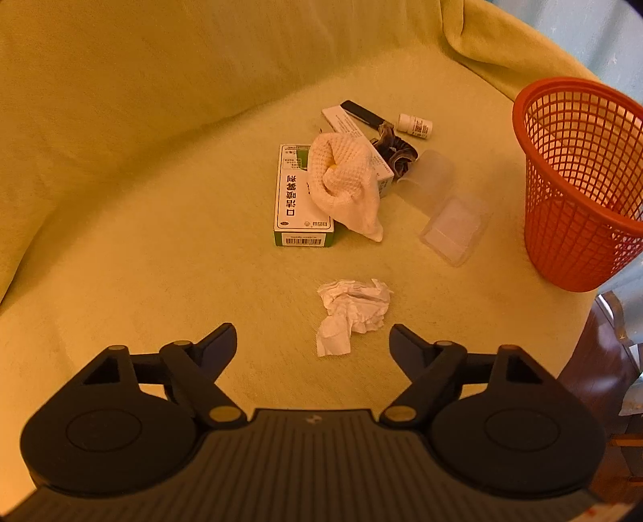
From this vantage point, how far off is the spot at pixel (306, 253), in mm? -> 290 mm.
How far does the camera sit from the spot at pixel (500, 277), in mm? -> 289 mm.
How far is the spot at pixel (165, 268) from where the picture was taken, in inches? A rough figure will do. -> 11 in.
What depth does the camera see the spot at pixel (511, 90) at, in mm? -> 426 mm.
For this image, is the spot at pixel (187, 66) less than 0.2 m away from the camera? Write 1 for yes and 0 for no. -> 0
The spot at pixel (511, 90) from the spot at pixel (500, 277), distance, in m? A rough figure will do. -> 0.41 m.
